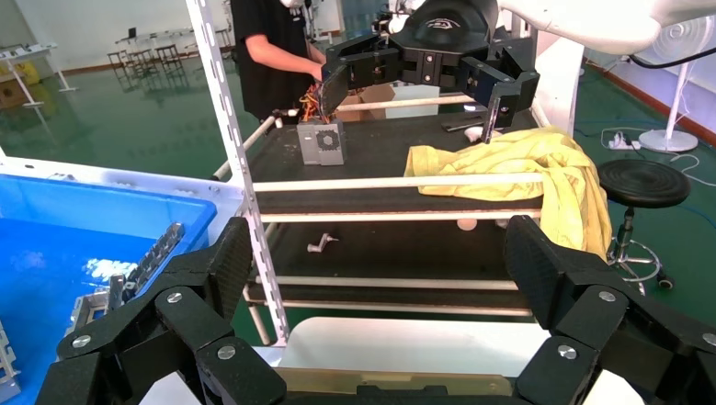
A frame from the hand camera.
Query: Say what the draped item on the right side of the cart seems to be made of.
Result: Fabric
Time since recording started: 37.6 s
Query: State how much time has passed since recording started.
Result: 37.6 seconds have passed since recording started.
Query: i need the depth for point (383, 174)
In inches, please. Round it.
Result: 51 inches
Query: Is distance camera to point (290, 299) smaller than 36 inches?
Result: No
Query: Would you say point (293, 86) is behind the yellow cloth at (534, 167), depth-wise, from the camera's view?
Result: Yes
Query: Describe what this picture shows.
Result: A robot's black grippers are in front of a dark-shelved cart holding a yellow cloth and a grey metal box, with a blue bin on the left and a person in a dark shirt standing behind the cart.
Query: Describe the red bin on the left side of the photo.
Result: The bin on the left is blue, not red, and it has some metal parts in it.
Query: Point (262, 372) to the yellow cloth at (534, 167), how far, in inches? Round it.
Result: 43 inches
